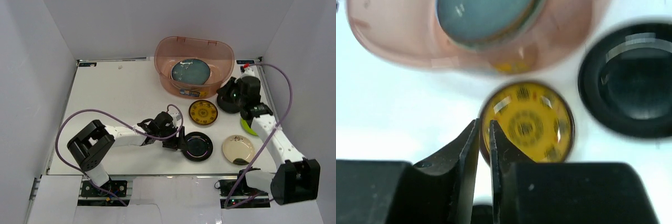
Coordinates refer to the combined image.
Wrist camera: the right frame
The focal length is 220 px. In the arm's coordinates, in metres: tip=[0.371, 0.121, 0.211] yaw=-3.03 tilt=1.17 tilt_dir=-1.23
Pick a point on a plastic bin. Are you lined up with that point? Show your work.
Plastic bin: pixel (393, 42)
Spot straight below the gripper: (551, 139)
Offset right in the picture ≈ -0.194 m
Offset up in the picture ≈ 0.137 m
Picture right, in the arm's axes = (cos(yaw), sin(yaw)) = (cos(-3.03), sin(-3.03)) = (-0.994, -0.111)
Picture up, in the arm's axes = (-sin(yaw), cos(yaw)) = (0.111, -0.994)
Move = offset right × picture right + offset up × picture up = -0.194 × (-0.994, -0.111) + 0.137 × (0.111, -0.994) = (0.208, -0.115) m
New position = tip + move = (0.371, 0.121) + (0.208, -0.115) = (0.579, 0.006) m
Distance to move = √(0.208² + (-0.115)²) = 0.238 m
Lined up (within 0.02 m)? 0.238 ≥ 0.02, so no
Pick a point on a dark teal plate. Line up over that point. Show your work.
Dark teal plate: pixel (490, 0)
Spot straight below the gripper: (551, 139)
Offset right in the picture ≈ -0.068 m
Offset up in the picture ≈ 0.211 m
Picture right, in the arm's axes = (cos(yaw), sin(yaw)) = (cos(-3.03), sin(-3.03)) = (-0.994, -0.111)
Picture up, in the arm's axes = (-sin(yaw), cos(yaw)) = (0.111, -0.994)
Move = offset right × picture right + offset up × picture up = -0.068 × (-0.994, -0.111) + 0.211 × (0.111, -0.994) = (0.091, -0.202) m
New position = tip + move = (0.371, 0.121) + (0.091, -0.202) = (0.462, -0.081) m
Distance to move = √(0.091² + (-0.202)²) = 0.222 m
Lined up before moving (within 0.02 m)? 0.222 ≥ 0.02, so no
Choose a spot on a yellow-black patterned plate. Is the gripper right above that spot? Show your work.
Yellow-black patterned plate: pixel (529, 123)
Spot straight below the gripper: (551, 139)
Offset right in the picture ≈ -0.030 m
Offset up in the picture ≈ 0.026 m
Picture right, in the arm's axes = (cos(yaw), sin(yaw)) = (cos(-3.03), sin(-3.03)) = (-0.994, -0.111)
Picture up, in the arm's axes = (-sin(yaw), cos(yaw)) = (0.111, -0.994)
Move = offset right × picture right + offset up × picture up = -0.030 × (-0.994, -0.111) + 0.026 × (0.111, -0.994) = (0.033, -0.023) m
New position = tip + move = (0.371, 0.121) + (0.033, -0.023) = (0.404, 0.098) m
Distance to move = √(0.033² + (-0.023)²) = 0.040 m
Lined up (within 0.02 m)? 0.040 ≥ 0.02, so no
